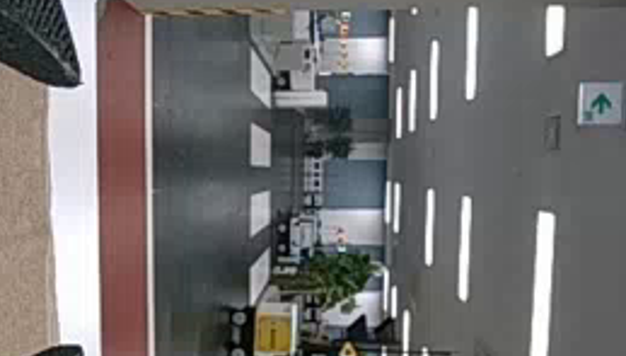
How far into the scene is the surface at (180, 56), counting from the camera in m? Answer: Estimated at 3.72 m.
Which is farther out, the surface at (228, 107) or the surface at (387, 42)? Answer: The surface at (387, 42) is the farther one.
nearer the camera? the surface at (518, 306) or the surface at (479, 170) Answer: It looks like the surface at (518, 306) is nearer.
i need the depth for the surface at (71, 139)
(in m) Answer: The surface at (71, 139) sits about 0.56 m away.
